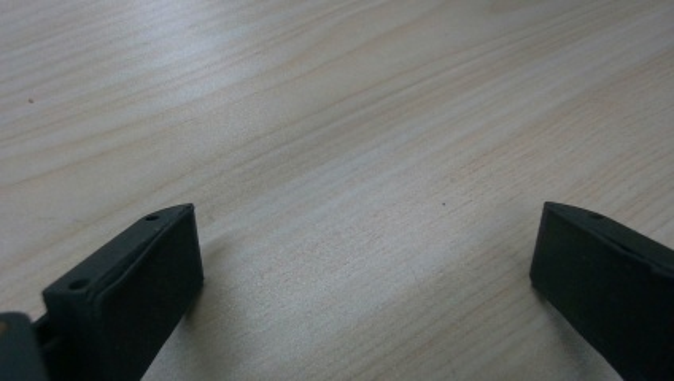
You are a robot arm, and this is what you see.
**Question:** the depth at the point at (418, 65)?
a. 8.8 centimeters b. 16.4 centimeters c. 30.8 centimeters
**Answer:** b. 16.4 centimeters

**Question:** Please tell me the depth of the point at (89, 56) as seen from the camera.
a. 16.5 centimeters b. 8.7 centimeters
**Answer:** a. 16.5 centimeters

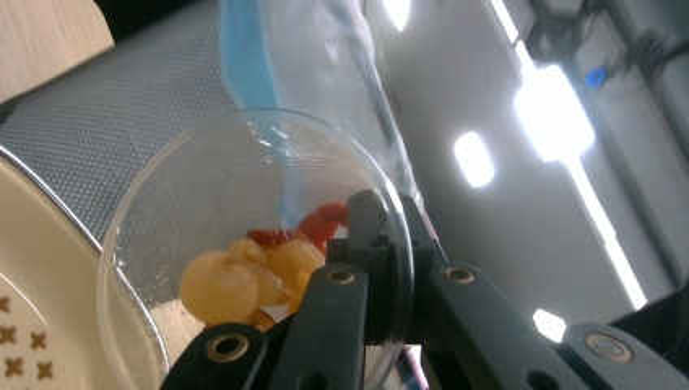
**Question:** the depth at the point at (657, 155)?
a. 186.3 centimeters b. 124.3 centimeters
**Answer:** a. 186.3 centimeters

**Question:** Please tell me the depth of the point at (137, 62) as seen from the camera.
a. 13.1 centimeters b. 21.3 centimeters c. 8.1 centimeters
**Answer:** b. 21.3 centimeters

